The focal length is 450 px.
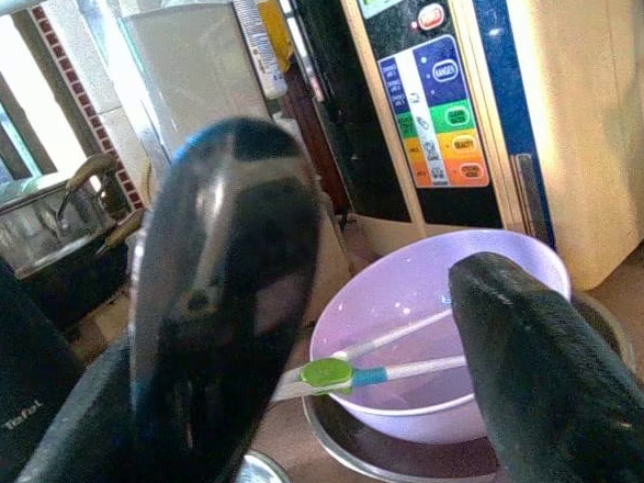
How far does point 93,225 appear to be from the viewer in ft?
1.805

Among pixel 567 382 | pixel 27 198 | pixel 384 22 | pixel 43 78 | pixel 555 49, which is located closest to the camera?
pixel 567 382

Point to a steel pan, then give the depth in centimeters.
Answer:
[421, 451], 22.2 centimeters

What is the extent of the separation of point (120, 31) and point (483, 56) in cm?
24.7

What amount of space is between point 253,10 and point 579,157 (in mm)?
393

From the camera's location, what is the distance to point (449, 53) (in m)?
0.271

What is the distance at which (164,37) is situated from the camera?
1.054 feet

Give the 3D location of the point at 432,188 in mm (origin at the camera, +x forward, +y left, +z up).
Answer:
(334, -84, 40)

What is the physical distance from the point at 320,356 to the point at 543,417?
0.205 metres

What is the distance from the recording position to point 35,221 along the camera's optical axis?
0.495 metres

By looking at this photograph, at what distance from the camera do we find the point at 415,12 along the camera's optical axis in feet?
0.907

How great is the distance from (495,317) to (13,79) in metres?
0.863

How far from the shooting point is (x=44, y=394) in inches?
13.96

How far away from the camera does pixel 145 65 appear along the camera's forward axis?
32.0 centimetres

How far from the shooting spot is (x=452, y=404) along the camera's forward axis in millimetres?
189

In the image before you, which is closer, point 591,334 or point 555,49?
point 591,334

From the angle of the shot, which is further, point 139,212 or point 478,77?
point 139,212

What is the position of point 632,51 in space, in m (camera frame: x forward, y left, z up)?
(0.278, -0.194, 0.119)
